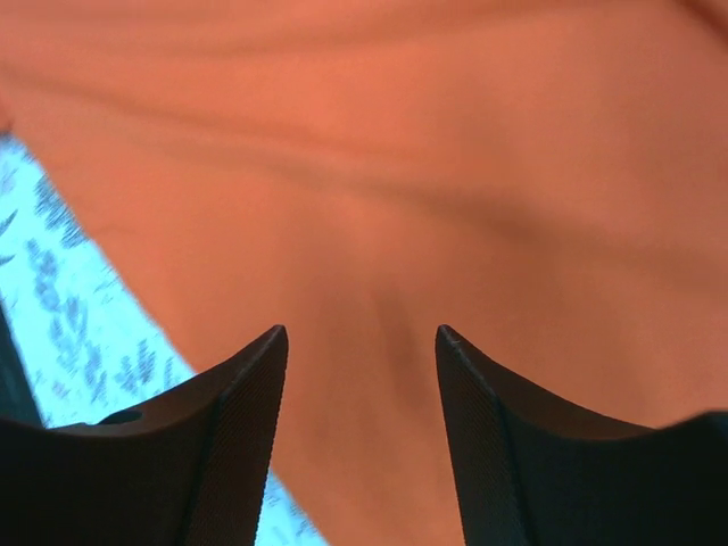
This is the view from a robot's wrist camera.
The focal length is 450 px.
(1) How far back from the lens is the surface at <328, 141>? Answer in a sentence.
Solution: Its depth is about 0.202 metres.
(2) What depth does the camera see the surface at <314, 112> at? Tell me briefly.
Solution: Looks like 0.203 metres.
(3) What's the camera's distance to the surface at <328, 452>? Tell me briefly.
Solution: 0.219 metres or so.
(4) What is the depth value of the surface at <300, 207>? Tell me briefly.
Solution: Looks like 0.209 metres.
(5) Along the viewing direction, how far away is the surface at <681, 281>? Tell me briefly.
Solution: 0.168 metres.
